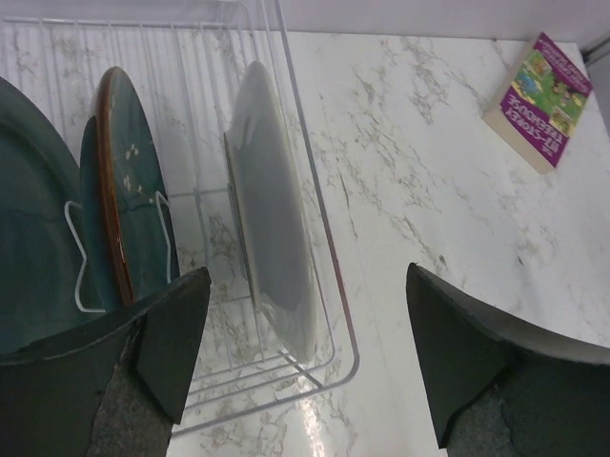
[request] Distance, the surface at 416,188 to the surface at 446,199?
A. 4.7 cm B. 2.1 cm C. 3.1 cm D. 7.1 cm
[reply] A. 4.7 cm
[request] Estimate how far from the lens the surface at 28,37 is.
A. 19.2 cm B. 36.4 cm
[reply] B. 36.4 cm
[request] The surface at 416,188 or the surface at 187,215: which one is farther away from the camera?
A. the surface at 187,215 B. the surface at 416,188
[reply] B. the surface at 416,188
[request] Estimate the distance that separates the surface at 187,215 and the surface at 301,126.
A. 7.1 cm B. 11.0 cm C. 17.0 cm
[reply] C. 17.0 cm
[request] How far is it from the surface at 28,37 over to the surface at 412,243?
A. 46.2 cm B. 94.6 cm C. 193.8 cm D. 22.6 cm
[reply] A. 46.2 cm
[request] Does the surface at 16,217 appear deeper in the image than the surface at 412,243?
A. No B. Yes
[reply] A. No
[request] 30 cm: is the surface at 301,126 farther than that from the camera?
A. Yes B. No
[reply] A. Yes
